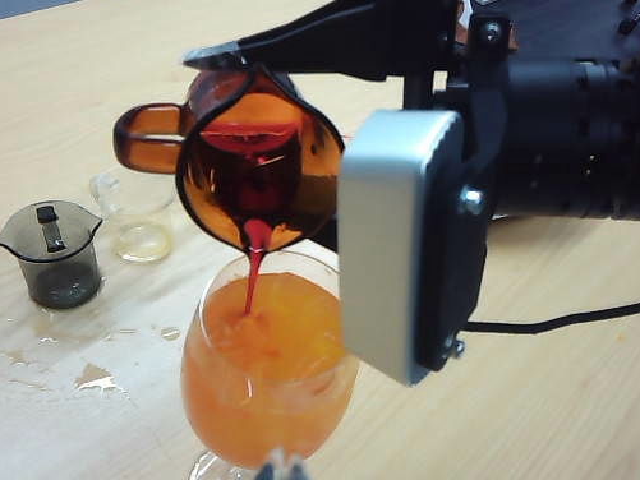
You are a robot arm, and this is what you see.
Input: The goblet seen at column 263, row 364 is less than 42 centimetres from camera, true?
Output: yes
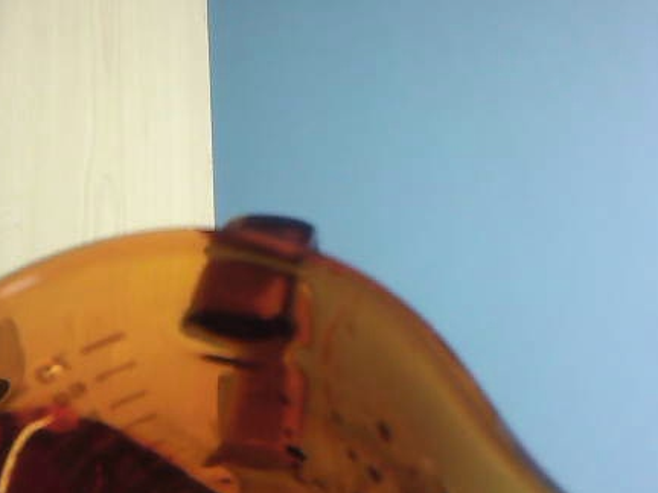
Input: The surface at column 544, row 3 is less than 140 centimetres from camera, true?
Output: yes
